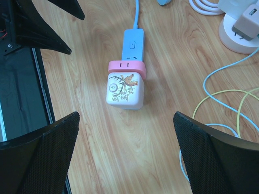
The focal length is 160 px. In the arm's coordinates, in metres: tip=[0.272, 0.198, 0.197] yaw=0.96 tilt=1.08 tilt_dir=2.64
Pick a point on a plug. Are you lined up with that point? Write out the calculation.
Plug: pixel (124, 91)
Going straight down, the gripper lands at: (144, 123)
Offset right in the image: about -0.023 m
Offset up in the image: about 0.050 m
Image right, in the arm's axes = (cos(yaw), sin(yaw)) = (cos(0.96), sin(0.96)) = (0.574, 0.819)
Image up, in the arm's axes = (-sin(yaw), cos(yaw)) = (-0.819, 0.574)
Move = offset right * image right + offset up * image up = -0.023 * (0.574, 0.819) + 0.050 * (-0.819, 0.574) = (-0.054, 0.010) m
Goal = tip + move = (0.272, 0.198) + (-0.054, 0.010) = (0.218, 0.208) m
Length of the move = sqrt((-0.054)^2 + 0.010^2) = 0.055 m
Lined up (within 0.02 m)? 0.055 >= 0.02, so no
